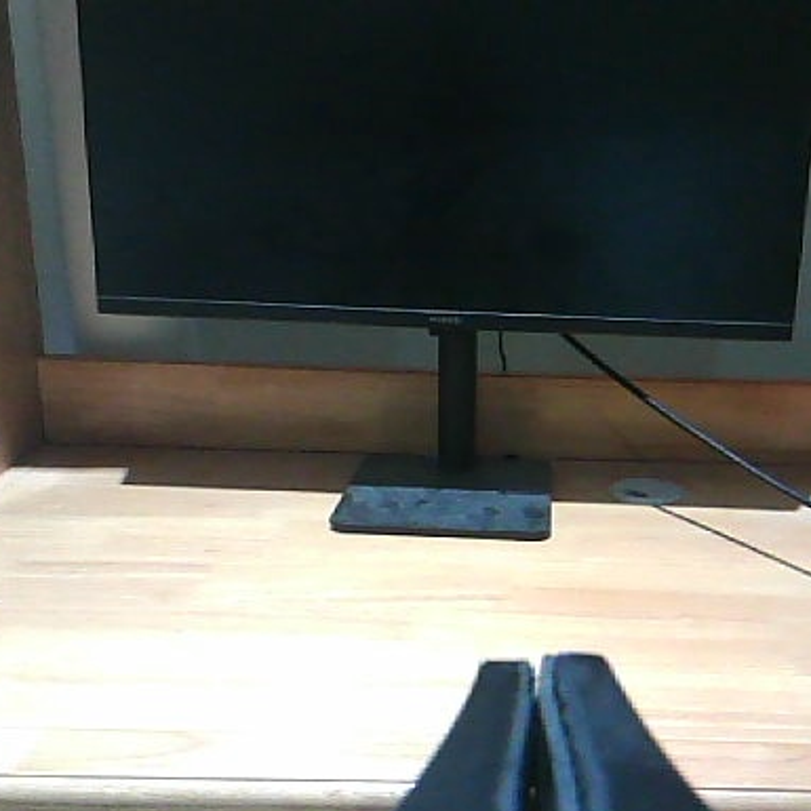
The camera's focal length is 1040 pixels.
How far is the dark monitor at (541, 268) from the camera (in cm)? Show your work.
Physical size ≈ 55.0 cm
Edges: (95, 268), (799, 268)
Size in the image = 799 − 95 = 704 px
Depth = focal length × physical size / size in the image = 1040 × 55.0 / 704 = 81.2 cm
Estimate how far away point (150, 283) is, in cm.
81.2
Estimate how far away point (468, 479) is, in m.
0.953
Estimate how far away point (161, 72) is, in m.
0.766
